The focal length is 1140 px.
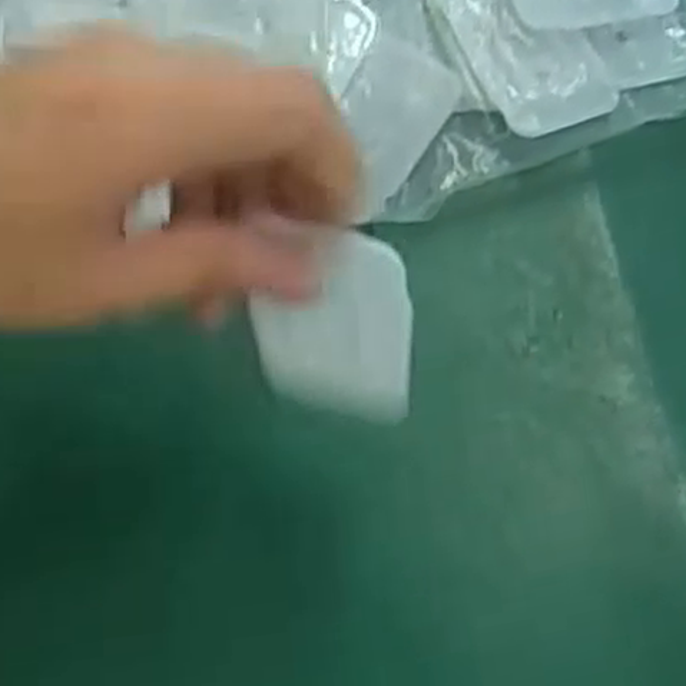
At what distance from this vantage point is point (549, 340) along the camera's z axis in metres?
0.370

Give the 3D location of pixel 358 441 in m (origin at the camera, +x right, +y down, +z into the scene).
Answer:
(0.005, 0.032, 0.367)

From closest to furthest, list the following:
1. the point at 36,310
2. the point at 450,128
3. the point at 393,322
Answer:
the point at 36,310 < the point at 393,322 < the point at 450,128

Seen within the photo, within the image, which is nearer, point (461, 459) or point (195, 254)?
point (195, 254)

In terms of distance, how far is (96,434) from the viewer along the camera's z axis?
375 millimetres

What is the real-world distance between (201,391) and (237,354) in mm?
19

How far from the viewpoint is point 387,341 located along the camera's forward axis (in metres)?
0.291

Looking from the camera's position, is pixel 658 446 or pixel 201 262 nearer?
pixel 201 262

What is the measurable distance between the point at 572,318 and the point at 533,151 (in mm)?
62

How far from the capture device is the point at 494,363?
1.204ft

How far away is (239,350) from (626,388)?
0.124 meters

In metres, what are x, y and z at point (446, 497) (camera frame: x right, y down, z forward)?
(0.033, 0.050, 0.366)

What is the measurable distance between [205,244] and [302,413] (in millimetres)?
114

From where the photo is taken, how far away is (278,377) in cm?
30.9

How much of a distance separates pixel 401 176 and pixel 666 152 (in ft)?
0.305

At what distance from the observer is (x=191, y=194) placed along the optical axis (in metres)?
0.287

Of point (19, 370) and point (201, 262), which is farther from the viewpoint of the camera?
point (19, 370)

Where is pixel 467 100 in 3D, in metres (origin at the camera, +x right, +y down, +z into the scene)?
(0.044, -0.085, 0.401)

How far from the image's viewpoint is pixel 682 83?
406mm

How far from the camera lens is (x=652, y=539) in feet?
1.155

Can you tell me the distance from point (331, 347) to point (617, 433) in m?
0.114

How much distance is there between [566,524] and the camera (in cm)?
35.8

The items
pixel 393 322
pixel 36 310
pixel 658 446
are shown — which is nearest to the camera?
pixel 36 310
